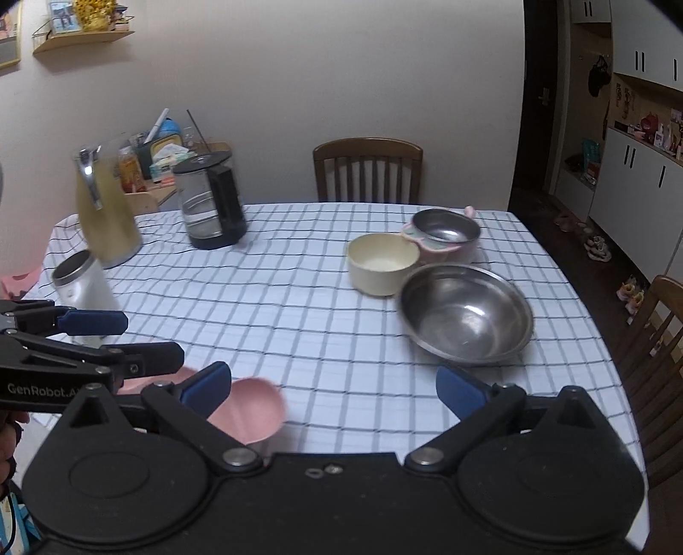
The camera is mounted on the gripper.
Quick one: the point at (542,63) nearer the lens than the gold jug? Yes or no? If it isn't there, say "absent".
no

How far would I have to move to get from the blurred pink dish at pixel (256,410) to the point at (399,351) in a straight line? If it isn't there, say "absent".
approx. 19.8cm

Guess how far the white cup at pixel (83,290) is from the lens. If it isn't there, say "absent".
approx. 36.9cm

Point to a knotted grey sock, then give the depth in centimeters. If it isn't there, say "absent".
absent

